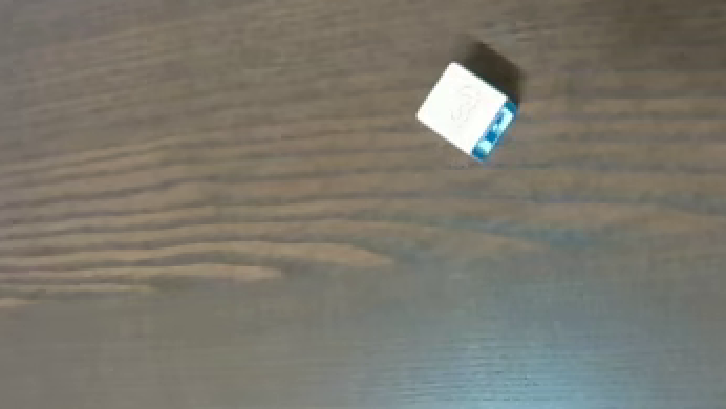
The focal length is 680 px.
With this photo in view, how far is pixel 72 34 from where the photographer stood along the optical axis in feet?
1.378

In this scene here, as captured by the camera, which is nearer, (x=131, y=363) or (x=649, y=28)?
(x=649, y=28)

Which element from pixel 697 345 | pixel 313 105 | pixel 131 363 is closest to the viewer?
pixel 697 345

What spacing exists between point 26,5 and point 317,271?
235 millimetres

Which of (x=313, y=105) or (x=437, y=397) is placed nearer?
(x=437, y=397)

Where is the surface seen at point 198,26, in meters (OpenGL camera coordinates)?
(-0.084, 0.094, -0.389)

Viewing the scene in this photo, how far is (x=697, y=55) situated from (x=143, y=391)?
0.331 m

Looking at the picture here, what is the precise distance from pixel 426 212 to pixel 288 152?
0.264 ft

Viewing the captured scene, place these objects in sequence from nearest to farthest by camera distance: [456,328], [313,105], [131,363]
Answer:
[456,328] < [313,105] < [131,363]

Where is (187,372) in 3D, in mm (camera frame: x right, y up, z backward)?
(-91, -90, -379)

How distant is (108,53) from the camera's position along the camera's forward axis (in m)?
0.410

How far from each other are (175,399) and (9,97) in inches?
7.86

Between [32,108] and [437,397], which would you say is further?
[32,108]

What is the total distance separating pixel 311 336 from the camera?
35.2 cm

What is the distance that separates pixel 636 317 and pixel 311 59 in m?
0.205

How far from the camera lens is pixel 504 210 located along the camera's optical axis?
1.042 feet

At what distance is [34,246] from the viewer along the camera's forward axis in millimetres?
422

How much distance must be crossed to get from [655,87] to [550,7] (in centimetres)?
6.2

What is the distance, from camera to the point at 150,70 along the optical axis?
399mm

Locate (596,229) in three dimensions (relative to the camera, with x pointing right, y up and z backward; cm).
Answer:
(10.7, -1.1, -30.0)

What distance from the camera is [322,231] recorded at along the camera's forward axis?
13.91 inches

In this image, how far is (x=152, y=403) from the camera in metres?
0.386

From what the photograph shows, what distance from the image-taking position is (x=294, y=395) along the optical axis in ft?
1.162
